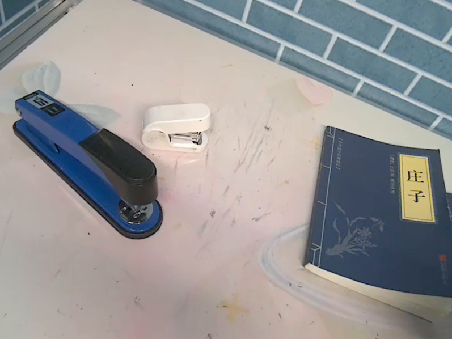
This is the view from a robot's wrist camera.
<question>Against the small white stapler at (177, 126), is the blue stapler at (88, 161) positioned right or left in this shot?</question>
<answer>left</answer>
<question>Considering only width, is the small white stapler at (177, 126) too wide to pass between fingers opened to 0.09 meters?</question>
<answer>No.</answer>
